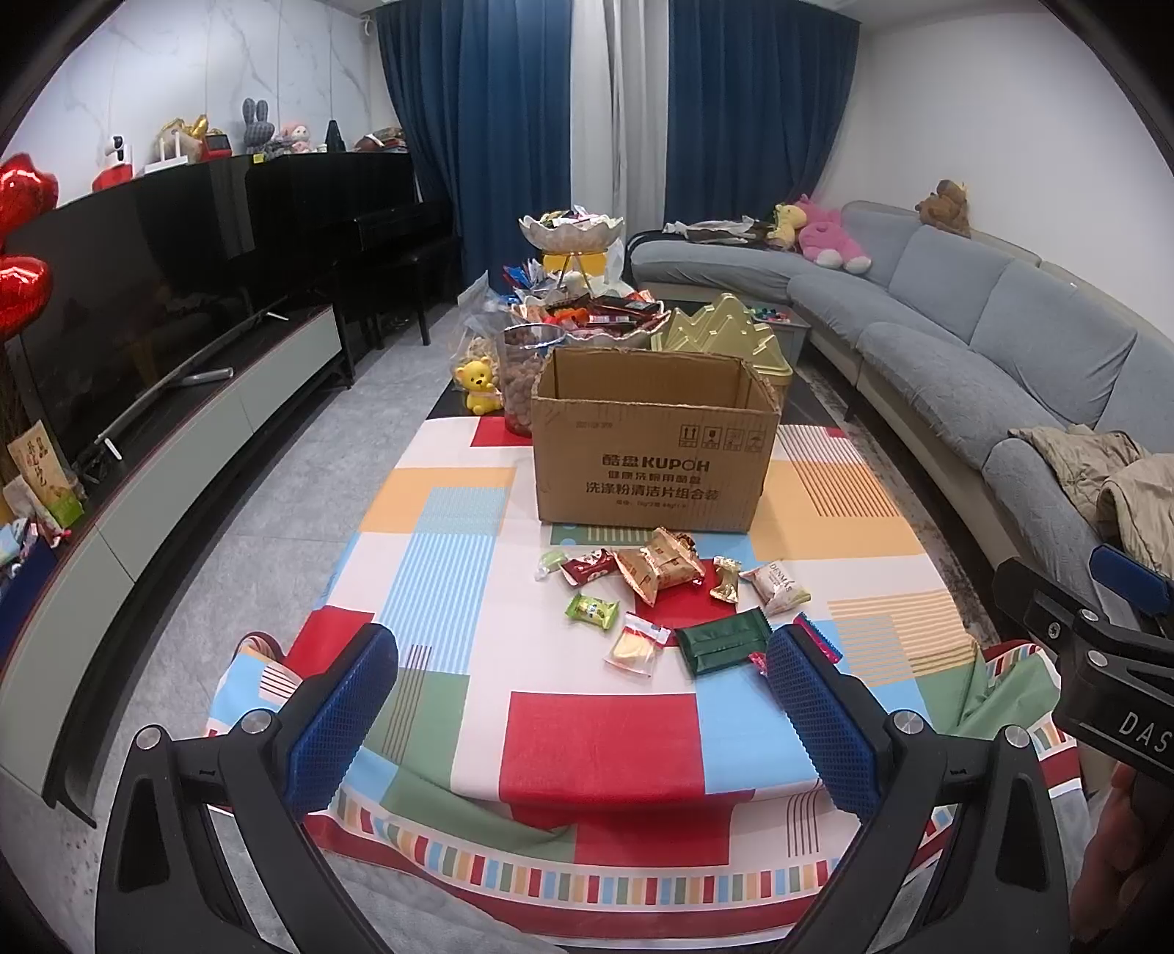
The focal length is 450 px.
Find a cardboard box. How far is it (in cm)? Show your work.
Position in the image: (642, 439)
Edges: (533, 432), (772, 447)
Apparent size = sqrt((772 - 533)^2 + (447 - 432)^2) = 239 px
Actual size ≈ 22.6 cm
Depth = focal length * actual size / apparent size = 450 * 22.6 / 239 = 42.6 cm
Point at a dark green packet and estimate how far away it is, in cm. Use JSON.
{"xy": [719, 643], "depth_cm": 36.2}
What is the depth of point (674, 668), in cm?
35.6
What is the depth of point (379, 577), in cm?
43.6
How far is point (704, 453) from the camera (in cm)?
41.1
